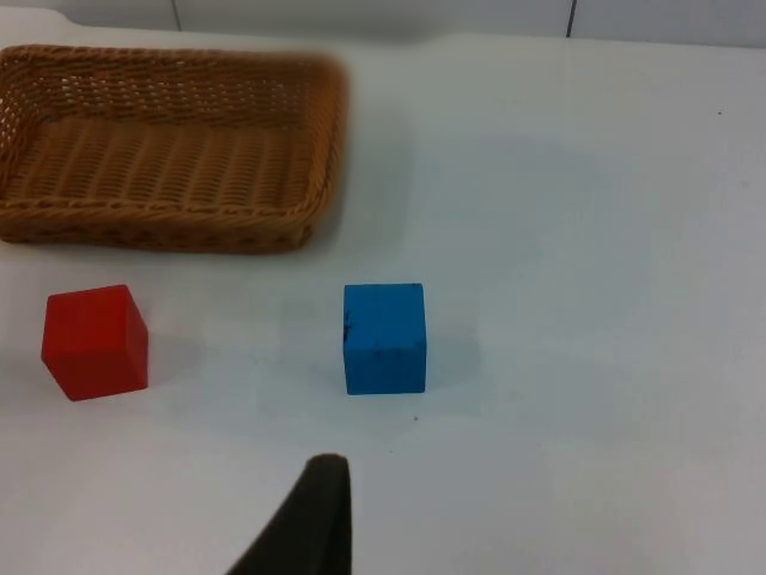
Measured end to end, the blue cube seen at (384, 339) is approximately 6.8 centimetres.
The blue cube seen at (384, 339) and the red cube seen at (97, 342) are 16.5 centimetres apart.
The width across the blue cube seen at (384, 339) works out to 4.8 centimetres.
